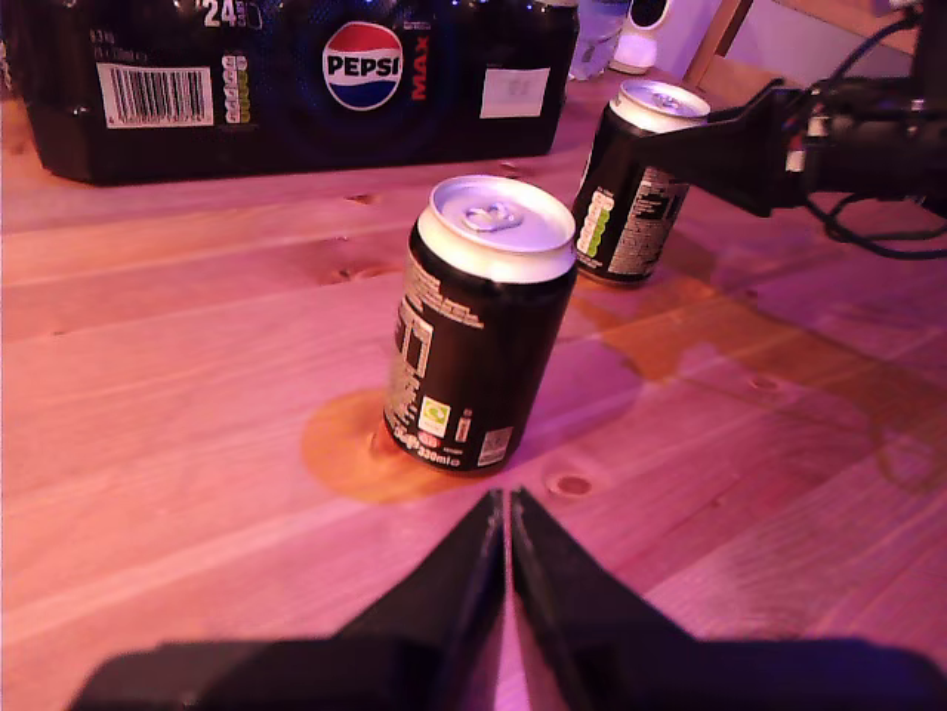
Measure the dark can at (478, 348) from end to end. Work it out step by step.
Physical size ≈ 11.8 cm
Edge pixels: (460, 470), (504, 178)
Size in the image = √((504 − 460)² + (470 − 178)²) = 295 px
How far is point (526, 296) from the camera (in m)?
0.227
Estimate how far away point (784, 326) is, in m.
0.447
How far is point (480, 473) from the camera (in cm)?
28.6
